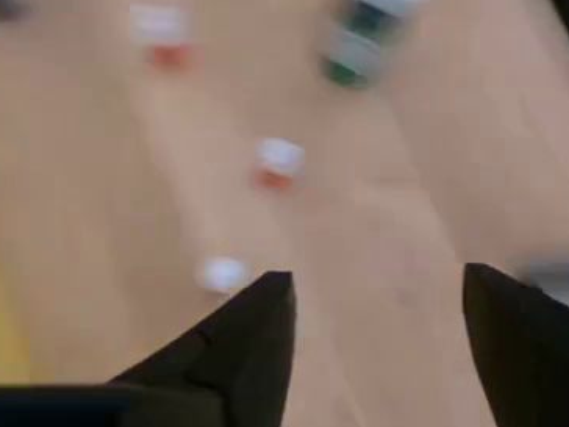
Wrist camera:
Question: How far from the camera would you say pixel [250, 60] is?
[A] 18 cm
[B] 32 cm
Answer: B

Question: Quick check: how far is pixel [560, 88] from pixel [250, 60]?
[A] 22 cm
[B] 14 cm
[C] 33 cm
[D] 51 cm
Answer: A

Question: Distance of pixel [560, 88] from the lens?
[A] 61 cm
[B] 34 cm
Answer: B

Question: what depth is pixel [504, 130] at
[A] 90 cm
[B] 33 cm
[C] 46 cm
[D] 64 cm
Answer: B

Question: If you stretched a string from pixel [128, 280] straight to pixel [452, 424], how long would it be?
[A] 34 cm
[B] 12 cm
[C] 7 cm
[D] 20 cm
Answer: D

